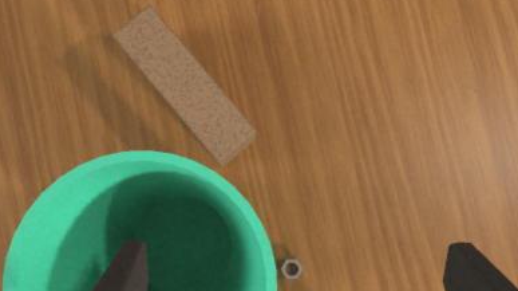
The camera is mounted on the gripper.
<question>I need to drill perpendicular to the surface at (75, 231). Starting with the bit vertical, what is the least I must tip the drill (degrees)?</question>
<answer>Approximately 84°</answer>
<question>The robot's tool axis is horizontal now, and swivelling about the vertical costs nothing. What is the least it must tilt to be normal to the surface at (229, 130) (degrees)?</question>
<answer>Approximately 90°</answer>
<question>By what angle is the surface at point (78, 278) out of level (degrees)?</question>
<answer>Approximately 84°</answer>
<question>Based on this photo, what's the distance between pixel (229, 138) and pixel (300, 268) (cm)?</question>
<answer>Approximately 8.0 cm</answer>
